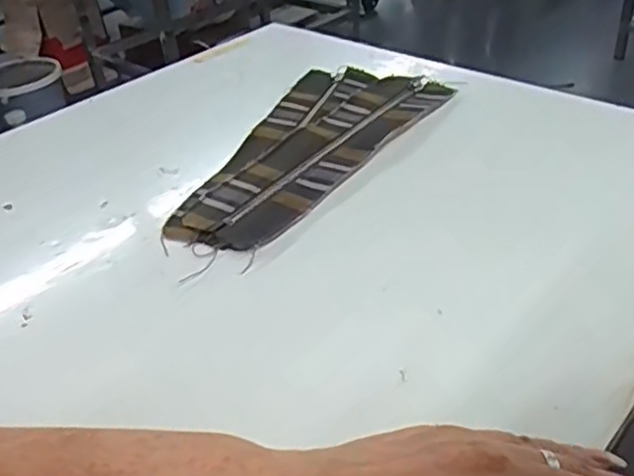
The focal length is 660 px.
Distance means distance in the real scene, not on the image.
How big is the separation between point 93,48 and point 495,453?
2.230 meters

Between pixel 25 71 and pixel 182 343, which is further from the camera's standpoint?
pixel 25 71

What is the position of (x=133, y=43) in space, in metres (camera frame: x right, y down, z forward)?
(-0.606, -0.645, 2.188)

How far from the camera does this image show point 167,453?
0.222 m

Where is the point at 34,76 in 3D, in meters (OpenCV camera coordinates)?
(-0.849, -0.485, 1.988)

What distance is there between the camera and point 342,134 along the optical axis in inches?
19.57

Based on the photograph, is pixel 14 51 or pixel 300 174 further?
pixel 14 51

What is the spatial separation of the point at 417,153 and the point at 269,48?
25.4 cm

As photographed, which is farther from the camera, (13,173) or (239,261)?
(13,173)

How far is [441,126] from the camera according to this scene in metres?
0.498

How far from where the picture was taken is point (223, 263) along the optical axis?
39.0 cm

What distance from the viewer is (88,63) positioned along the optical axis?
7.159 ft

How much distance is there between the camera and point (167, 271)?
38.5 cm

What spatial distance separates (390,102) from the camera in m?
0.529

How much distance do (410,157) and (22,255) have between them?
1.014 feet

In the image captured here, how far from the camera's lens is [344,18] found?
2.177 meters

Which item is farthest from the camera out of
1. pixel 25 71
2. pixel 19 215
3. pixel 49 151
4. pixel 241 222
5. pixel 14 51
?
pixel 14 51

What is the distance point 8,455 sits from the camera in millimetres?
220

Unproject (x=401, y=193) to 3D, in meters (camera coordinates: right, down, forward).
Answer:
(0.059, -0.031, 0.463)

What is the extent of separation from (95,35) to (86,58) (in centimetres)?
18.0

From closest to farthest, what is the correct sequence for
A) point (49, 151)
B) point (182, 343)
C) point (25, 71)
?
point (182, 343) → point (49, 151) → point (25, 71)

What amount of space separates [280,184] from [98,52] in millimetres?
1987

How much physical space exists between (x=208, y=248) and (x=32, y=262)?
199mm
